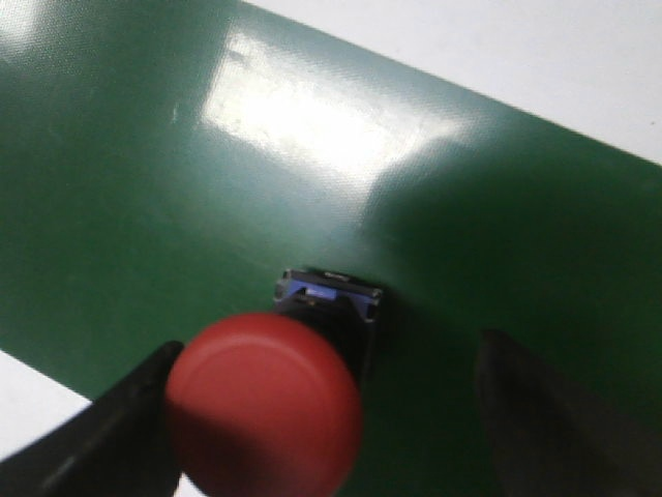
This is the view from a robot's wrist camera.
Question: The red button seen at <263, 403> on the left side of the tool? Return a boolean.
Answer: True

